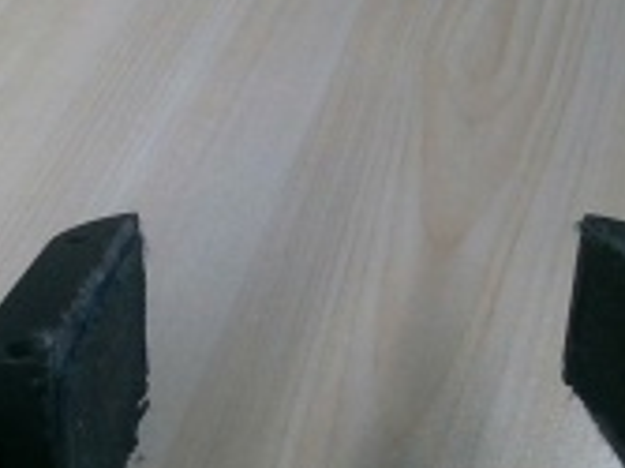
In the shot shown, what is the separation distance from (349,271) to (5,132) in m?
0.090

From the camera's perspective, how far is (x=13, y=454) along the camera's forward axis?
0.071 metres

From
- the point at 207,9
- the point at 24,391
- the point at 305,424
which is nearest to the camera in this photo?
the point at 24,391

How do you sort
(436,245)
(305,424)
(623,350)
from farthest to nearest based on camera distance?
1. (436,245)
2. (305,424)
3. (623,350)

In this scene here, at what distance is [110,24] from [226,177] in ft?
0.203

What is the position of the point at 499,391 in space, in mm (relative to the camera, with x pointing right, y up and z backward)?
(35, -30, -156)

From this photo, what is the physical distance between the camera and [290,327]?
164 mm

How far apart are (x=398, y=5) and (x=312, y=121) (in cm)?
4.8

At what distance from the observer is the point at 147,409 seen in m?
0.154

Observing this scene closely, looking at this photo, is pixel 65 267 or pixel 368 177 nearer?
pixel 65 267

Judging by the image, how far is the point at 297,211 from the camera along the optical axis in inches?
7.07

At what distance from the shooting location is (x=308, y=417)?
15.3 cm

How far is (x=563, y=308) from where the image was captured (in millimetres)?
166

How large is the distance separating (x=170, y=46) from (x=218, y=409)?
0.330ft

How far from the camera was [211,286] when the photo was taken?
6.65 inches

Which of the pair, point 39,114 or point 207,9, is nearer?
point 39,114

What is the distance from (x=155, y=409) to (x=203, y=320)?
0.068ft

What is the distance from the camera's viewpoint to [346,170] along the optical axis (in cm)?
18.7

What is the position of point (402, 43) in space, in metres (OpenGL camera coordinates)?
(0.023, 0.049, -0.210)

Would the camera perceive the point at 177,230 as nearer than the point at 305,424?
No

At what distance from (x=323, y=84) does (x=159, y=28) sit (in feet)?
0.158

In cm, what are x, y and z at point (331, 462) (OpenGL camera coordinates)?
(0.3, -4.1, -14.8)

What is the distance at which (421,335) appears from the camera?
0.534ft
